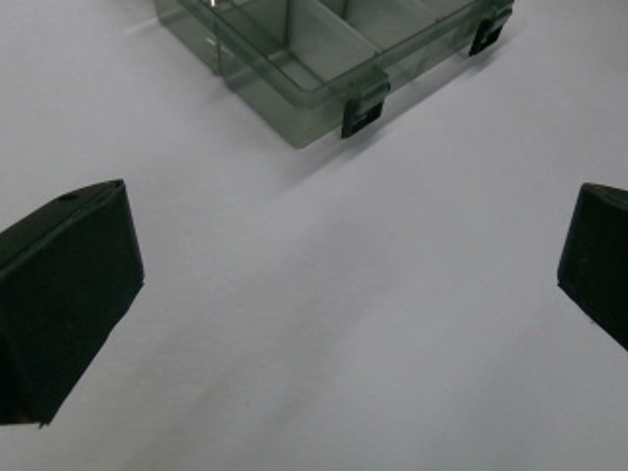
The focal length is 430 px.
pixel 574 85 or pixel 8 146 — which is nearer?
pixel 8 146

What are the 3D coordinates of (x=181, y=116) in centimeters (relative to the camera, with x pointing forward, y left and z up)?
(22.0, 6.8, 6.1)

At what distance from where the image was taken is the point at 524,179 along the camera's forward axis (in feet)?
0.758

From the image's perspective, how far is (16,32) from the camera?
231 mm

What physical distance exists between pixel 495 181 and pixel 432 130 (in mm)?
45

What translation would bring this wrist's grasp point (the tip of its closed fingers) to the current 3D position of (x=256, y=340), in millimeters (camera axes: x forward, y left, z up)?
(63, 31, -46)

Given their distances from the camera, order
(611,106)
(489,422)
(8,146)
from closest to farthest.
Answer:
(489,422)
(8,146)
(611,106)

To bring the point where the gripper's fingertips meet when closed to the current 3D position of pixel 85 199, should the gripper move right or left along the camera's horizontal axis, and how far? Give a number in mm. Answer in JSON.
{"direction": "left", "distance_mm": 48}

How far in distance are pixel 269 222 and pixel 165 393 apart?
0.271 feet

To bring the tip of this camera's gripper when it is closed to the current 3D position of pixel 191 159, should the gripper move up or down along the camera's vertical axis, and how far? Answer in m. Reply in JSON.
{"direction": "up", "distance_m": 0.032}

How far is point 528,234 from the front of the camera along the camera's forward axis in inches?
8.43

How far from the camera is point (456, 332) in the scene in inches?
7.23

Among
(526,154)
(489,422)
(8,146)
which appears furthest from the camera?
(526,154)

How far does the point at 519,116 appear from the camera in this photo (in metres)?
0.255

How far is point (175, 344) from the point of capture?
0.165 meters

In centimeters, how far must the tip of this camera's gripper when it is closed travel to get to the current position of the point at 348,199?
10.3

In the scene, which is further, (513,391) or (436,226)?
(436,226)

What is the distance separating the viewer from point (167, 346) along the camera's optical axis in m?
0.165

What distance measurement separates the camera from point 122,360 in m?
0.160

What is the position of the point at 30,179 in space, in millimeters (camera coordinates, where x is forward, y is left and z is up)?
(190, 125, 25)

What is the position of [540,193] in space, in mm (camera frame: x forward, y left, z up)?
(228, -124, 23)

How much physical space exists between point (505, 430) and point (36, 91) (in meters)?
0.266

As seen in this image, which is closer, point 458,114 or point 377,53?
point 377,53

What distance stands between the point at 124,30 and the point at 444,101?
189mm

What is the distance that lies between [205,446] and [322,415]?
1.71 inches

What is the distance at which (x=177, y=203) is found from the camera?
19.5cm

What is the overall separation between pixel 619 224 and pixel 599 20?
0.341 meters
